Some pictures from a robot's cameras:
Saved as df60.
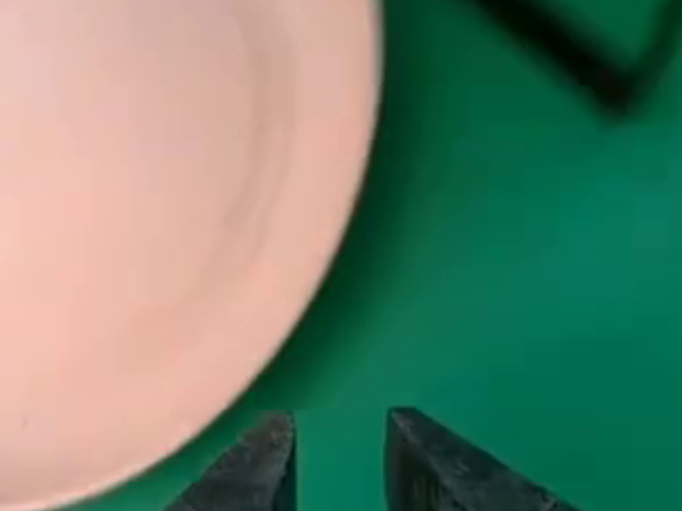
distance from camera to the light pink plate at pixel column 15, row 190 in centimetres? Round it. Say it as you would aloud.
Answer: Twenty centimetres
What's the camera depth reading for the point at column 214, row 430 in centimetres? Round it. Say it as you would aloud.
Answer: Eighteen centimetres
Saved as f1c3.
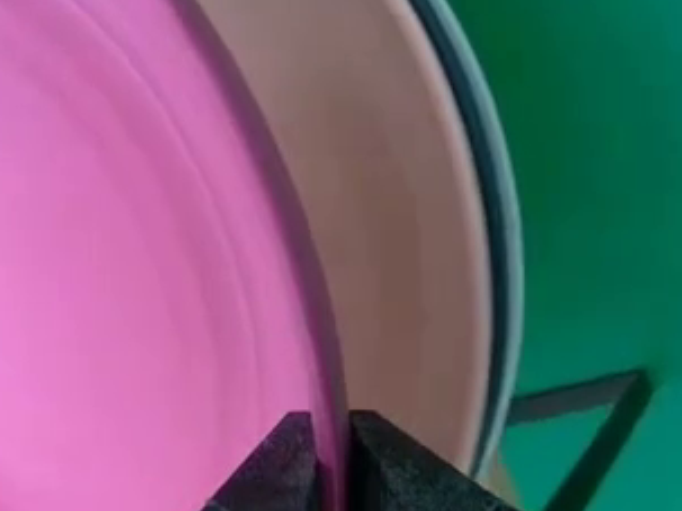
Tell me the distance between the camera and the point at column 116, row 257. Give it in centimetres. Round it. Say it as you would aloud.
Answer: Fourteen centimetres
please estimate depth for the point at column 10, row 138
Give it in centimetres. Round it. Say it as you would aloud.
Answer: Fourteen centimetres
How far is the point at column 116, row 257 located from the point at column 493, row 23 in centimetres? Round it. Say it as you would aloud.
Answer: Twenty-two centimetres
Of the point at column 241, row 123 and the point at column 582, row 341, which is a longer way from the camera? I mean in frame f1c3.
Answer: The point at column 582, row 341
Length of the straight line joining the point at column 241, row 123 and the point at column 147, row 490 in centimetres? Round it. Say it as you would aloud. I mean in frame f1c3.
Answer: Ten centimetres
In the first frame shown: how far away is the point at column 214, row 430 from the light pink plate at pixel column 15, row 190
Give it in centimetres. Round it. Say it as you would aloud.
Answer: Nine centimetres
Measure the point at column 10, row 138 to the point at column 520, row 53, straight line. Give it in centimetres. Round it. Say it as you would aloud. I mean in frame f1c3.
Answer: Twenty-two centimetres
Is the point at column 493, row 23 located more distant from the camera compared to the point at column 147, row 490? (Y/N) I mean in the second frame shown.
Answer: Y
